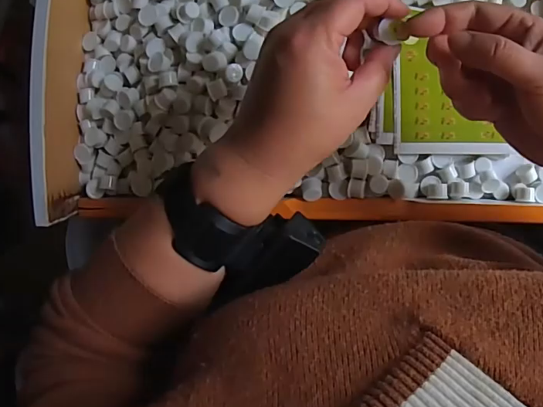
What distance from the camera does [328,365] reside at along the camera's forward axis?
203 mm

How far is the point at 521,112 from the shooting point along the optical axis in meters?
0.23

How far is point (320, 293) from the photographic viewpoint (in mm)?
242

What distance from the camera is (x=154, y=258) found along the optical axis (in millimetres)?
271

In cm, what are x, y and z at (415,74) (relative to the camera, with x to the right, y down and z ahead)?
(10.8, -10.1, 34.7)

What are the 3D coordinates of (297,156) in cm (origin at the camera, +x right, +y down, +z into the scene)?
(1.4, -2.5, 25.2)

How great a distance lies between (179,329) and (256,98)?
5.74 inches

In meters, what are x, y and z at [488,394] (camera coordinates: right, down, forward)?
(0.090, 0.082, 0.175)

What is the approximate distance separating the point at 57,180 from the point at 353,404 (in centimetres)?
30.6

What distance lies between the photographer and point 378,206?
14.35 inches

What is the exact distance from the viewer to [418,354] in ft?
0.64

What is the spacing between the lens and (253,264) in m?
0.29

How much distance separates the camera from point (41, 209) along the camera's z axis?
14.27 inches

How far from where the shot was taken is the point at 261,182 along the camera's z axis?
0.26m
